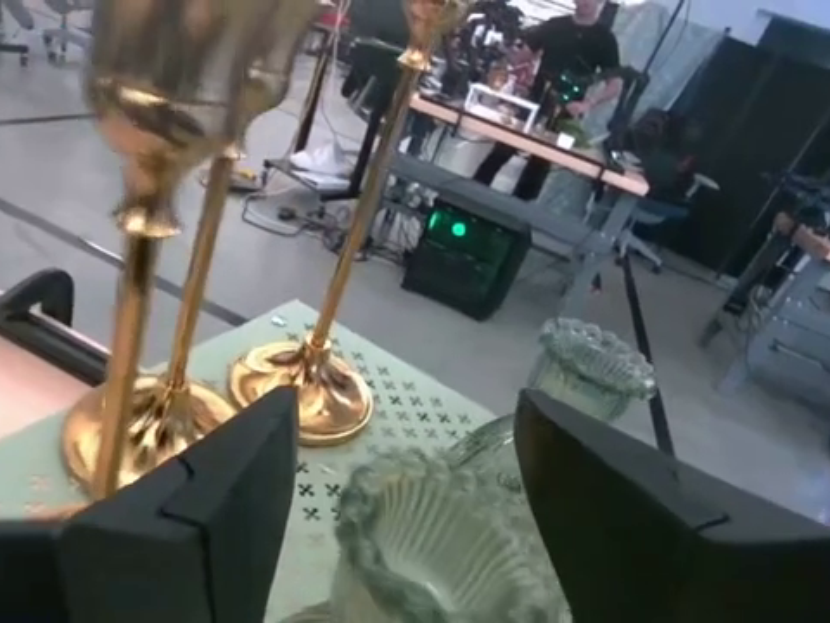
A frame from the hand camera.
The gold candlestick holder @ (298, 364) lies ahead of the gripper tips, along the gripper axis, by 13.2 centimetres.
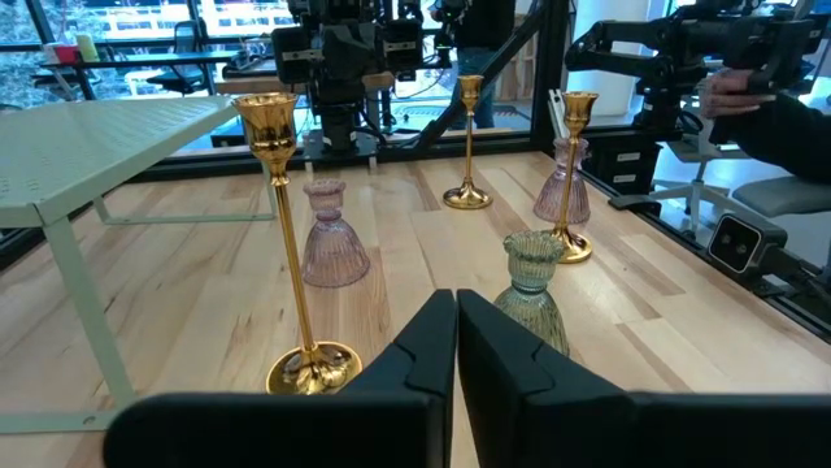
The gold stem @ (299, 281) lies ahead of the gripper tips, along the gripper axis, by 14.4 centimetres.
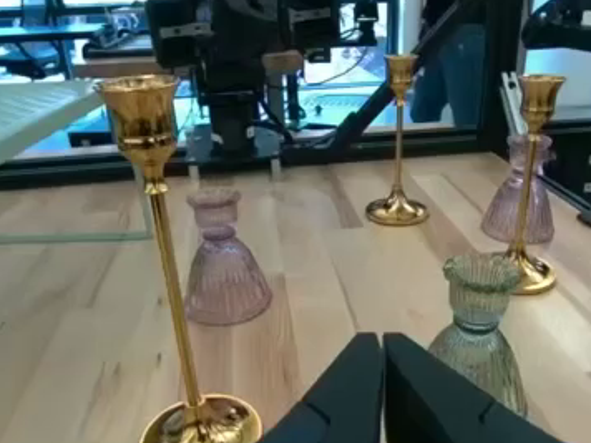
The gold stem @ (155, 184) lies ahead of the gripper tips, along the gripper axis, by 13.4 centimetres.
